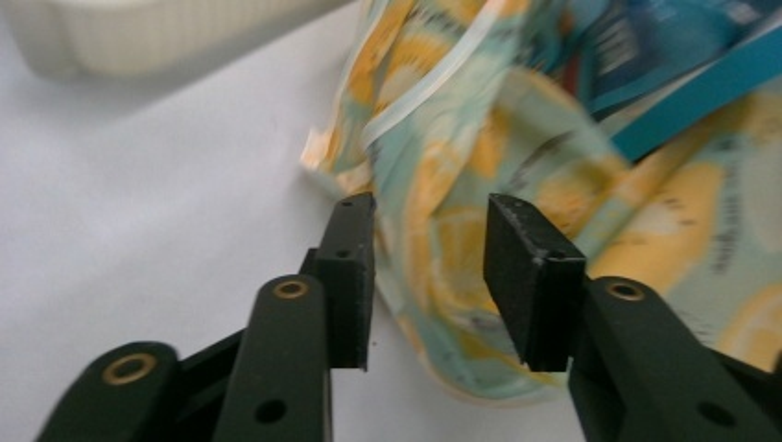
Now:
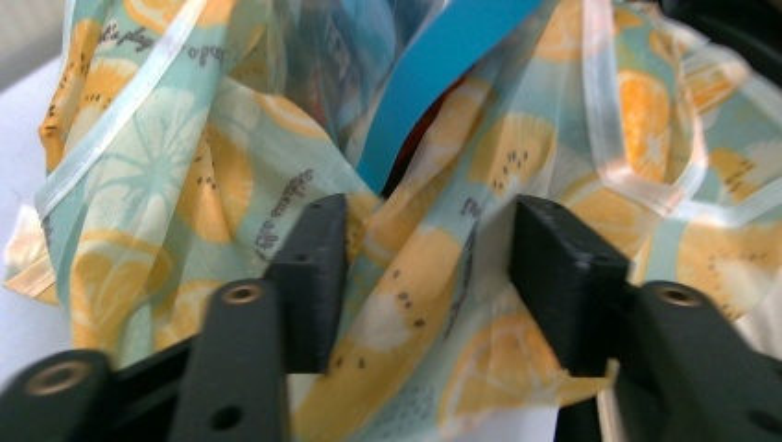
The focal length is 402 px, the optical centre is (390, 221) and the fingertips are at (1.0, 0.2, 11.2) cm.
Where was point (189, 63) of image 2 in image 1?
[493, 40]
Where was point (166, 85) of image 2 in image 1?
[477, 55]
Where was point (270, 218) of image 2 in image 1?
[521, 168]
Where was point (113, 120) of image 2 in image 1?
[439, 76]
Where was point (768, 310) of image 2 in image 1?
out of view
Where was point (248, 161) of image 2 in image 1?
[508, 121]
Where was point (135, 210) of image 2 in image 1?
[458, 134]
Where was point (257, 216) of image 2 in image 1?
[510, 165]
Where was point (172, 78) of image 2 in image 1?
[481, 50]
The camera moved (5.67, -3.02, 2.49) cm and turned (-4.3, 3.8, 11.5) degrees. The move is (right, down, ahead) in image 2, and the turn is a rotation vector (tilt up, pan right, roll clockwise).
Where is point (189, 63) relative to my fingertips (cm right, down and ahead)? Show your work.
In image 1: (493, 40)
Lens distortion: small
Without the rotation = (493, 40) rotated by (4.3, -3.8, -11.5) degrees = (427, -10)
Disparity in x = 427 − 189 = 238 px
Pixels from centre = 427 − 390 = 37 px
Depth = (focal length × move right − pixels from centre × move ahead) ÷ disparity = (402 × 5.67 − 37 × 2.49) ÷ 238 = (2279.34 − 92.13) ÷ 238 = 2187.21 ÷ 238 = 9.2 cm
Right of the camera = (x − centre x) × depth ÷ focal length = (189 − 390) × 9.2 ÷ 402 = -4.6 cm
Down from the camera = (y − centre y) × depth ÷ focal length = (63 − 221) × 9.2 ÷ 402 = -3.6 cm
Offset = (right, down, depth) − fingertips = (-4.6, -3.6, 9.2) − (1.0, 0.2, 11.2) = (-5.6, -3.8, -2.0) cm
Between the fingers? no
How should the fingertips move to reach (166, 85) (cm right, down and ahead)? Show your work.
In image 1: (477, 55)
Lens distortion: small
Without the rotation = (477, 55) rotated by (4.3, -3.8, -11.5) degrees = (414, 9)
Disparity in x = 414 − 166 = 248 px
Pixels from centre = 414 − 390 = 24 px
Depth = (focal length × move right − pixels from centre × move ahead) ÷ disparity = (402 × 5.67 − 24 × 2.49) ÷ 248 = (2279.34 − 59.76) ÷ 248 = 2219.58 ÷ 248 = 8.9 cm
Right of the camera = (x − centre x) × depth ÷ focal length = (166 − 390) × 8.9 ÷ 402 = -5.0 cm
Down from the camera = (y − centre y) × depth ÷ focal length = (85 − 221) × 8.9 ÷ 402 = -3.0 cm
Offset = (right, down, depth) − fingertips = (-5.0, -3.0, 8.9) − (1.0, 0.2, 11.2) = (-6.0, -3.2, -2.3) cm
Between the fingers? no
